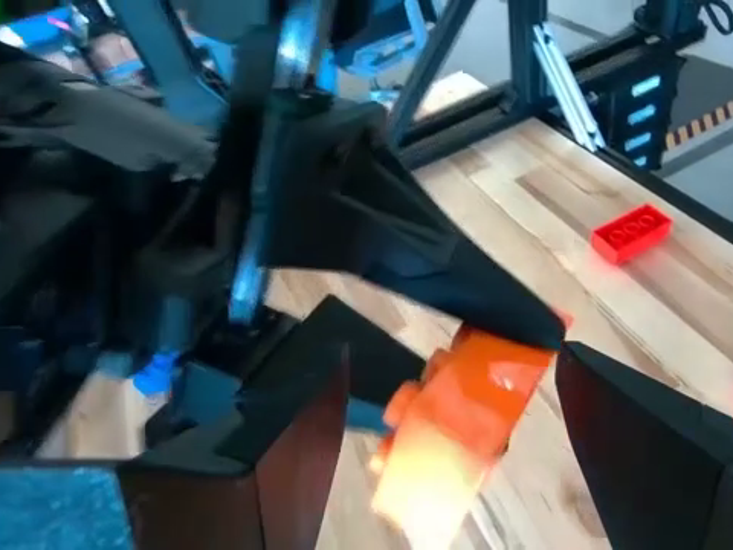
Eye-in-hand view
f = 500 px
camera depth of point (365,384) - 15.1 cm
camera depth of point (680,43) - 62.2 cm
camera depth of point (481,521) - 30.7 cm
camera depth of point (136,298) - 12.1 cm
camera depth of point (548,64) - 54.0 cm
